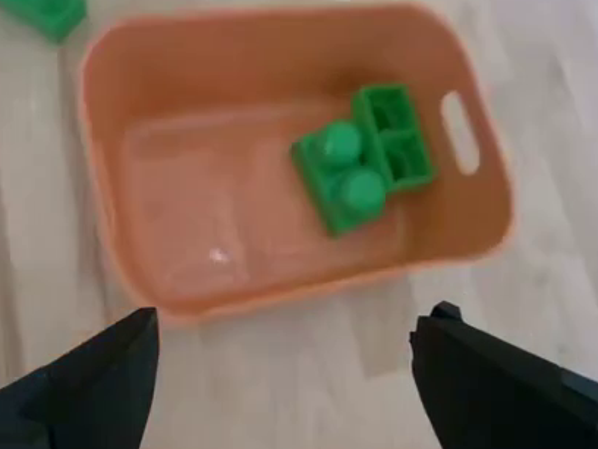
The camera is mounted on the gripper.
i need the depth for the orange tray @ [208, 85]
Options: 0.42 m | 0.27 m
Answer:
0.27 m
The small green block @ [345, 185] — how wide is it in reality?
Options: 0.04 m | 0.06 m
Answer:
0.04 m
Report the point-to-point distance between the orange tray @ [208, 85] and the small green block @ [345, 185].
Options: 0.06 m | 0.10 m
Answer:
0.10 m
